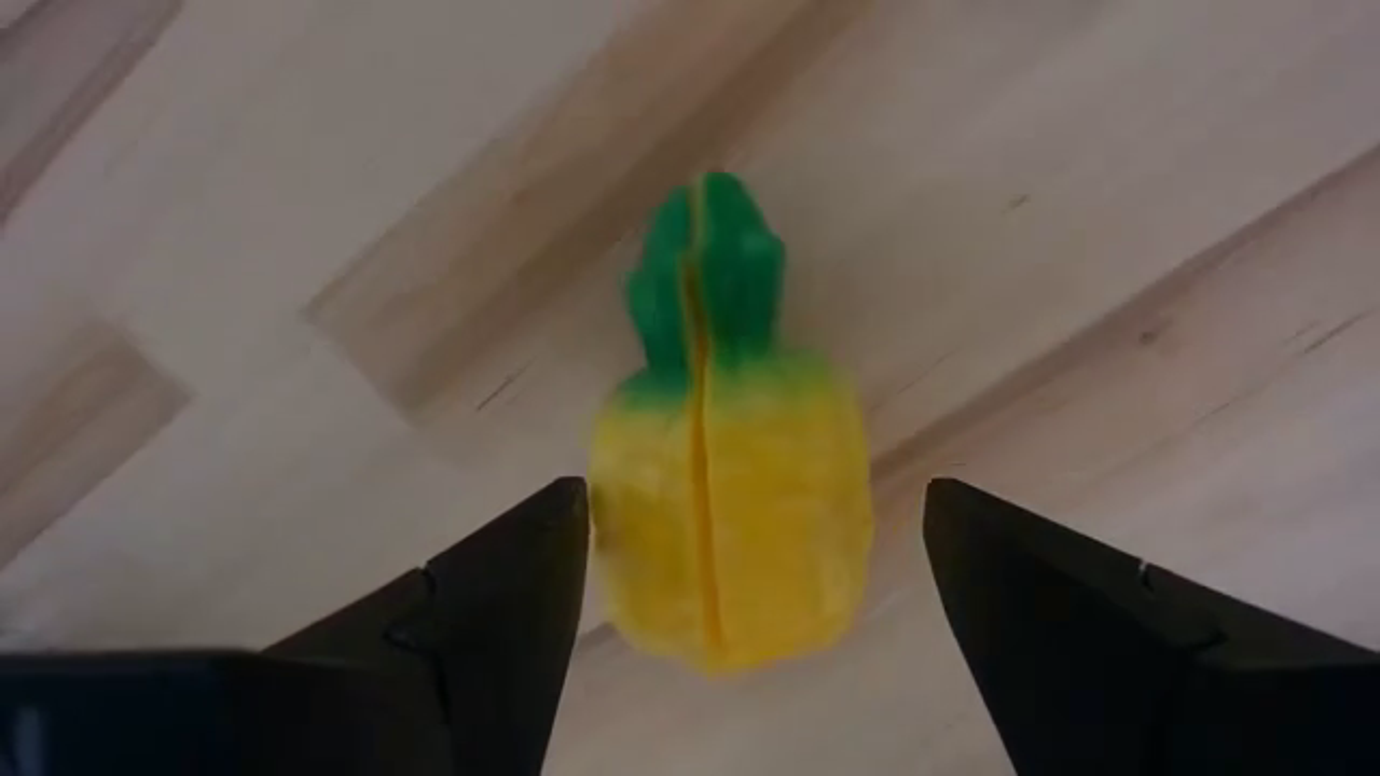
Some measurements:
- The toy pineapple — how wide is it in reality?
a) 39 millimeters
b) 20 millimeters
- a
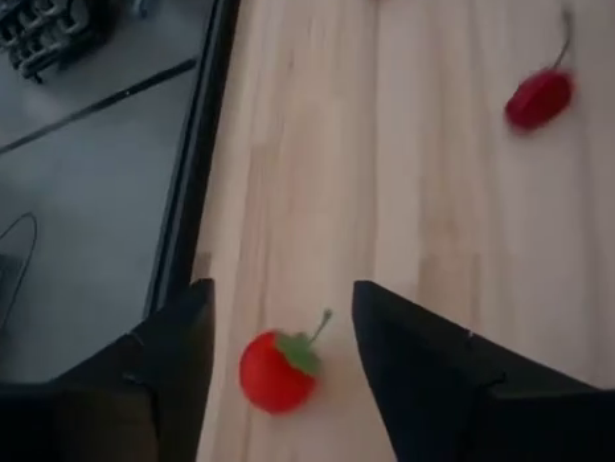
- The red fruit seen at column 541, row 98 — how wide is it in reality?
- 21 millimeters
